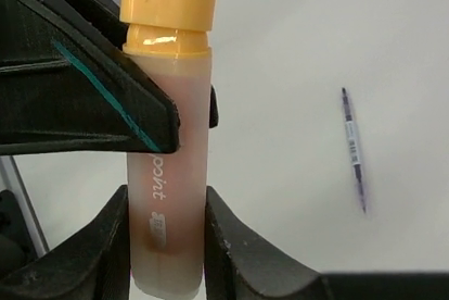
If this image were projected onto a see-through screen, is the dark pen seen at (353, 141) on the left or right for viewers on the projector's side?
Right.

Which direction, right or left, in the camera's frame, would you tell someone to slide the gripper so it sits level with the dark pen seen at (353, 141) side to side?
Right.

